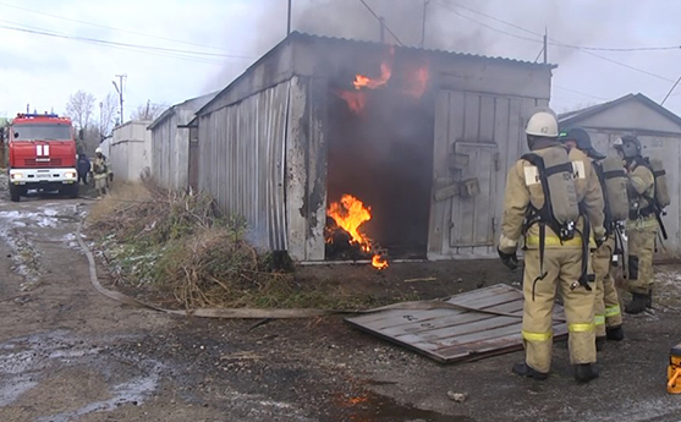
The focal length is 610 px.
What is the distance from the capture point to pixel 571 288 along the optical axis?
4.41 metres

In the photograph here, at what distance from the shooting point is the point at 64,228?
45.0ft

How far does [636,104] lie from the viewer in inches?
406

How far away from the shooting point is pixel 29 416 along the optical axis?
156 inches

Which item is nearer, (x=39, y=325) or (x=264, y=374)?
(x=264, y=374)

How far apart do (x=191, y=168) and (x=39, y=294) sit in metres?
6.71

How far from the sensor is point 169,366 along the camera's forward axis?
498cm

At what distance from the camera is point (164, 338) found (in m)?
5.82

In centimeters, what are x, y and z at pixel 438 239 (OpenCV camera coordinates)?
(134, 39, 822)

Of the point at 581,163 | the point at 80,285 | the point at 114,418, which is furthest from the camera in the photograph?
the point at 80,285

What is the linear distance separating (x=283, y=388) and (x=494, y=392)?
1.52m

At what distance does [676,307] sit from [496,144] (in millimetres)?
3143

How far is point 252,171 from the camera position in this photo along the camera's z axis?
903 centimetres

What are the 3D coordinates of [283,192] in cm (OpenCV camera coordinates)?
(-70, -23, 755)

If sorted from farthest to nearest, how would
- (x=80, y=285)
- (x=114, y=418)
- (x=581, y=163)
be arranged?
1. (x=80, y=285)
2. (x=581, y=163)
3. (x=114, y=418)

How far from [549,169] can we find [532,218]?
1.28 ft

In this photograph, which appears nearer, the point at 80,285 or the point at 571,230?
the point at 571,230

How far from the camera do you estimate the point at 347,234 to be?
7938 mm

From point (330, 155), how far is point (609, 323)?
13.3 ft

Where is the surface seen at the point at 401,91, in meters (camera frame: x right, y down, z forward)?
(0.81, -1.59, 7.96)

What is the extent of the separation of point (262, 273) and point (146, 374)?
105 inches

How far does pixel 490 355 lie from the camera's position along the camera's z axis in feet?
16.6

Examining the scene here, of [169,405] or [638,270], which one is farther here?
[638,270]
